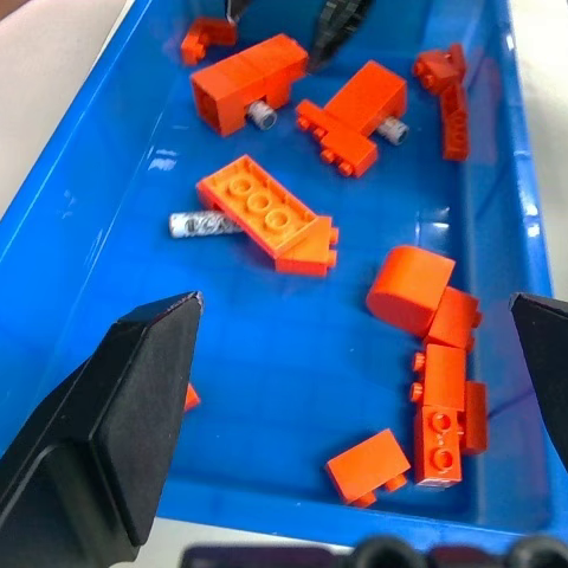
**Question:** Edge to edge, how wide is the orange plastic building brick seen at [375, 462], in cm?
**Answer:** 1.7 centimeters.

